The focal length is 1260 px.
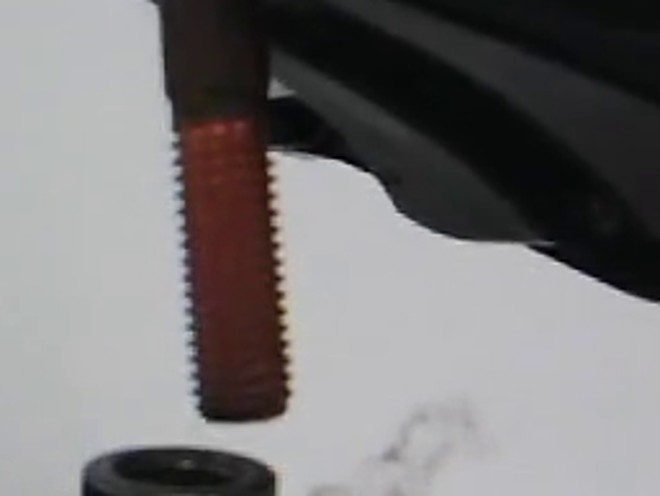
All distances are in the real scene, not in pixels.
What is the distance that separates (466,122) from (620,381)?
2.074 ft

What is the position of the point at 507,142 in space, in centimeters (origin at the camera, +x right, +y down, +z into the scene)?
(1.9, -1.1, 14.0)

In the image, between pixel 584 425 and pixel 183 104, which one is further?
pixel 584 425

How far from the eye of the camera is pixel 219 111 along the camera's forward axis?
0.339 feet

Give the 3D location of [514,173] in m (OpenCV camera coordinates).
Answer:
(0.020, -0.008, 0.143)

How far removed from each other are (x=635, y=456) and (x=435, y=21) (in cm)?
67.2

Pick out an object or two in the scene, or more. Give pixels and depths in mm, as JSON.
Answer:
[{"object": "bolt", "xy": [227, 260], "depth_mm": 103}]

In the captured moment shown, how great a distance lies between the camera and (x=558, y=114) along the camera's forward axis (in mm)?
123

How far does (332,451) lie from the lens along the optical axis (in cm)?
82.5

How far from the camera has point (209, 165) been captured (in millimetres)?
103

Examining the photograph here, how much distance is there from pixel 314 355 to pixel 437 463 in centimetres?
10.2

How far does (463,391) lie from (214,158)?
692mm

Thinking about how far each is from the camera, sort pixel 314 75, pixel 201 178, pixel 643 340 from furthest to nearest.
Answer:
pixel 643 340 → pixel 314 75 → pixel 201 178

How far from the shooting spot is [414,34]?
112 mm

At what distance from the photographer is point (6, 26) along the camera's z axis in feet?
2.995

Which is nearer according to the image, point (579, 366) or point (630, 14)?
point (630, 14)

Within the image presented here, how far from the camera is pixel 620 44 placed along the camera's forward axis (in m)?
0.116

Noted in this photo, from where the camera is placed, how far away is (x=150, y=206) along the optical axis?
85.4cm
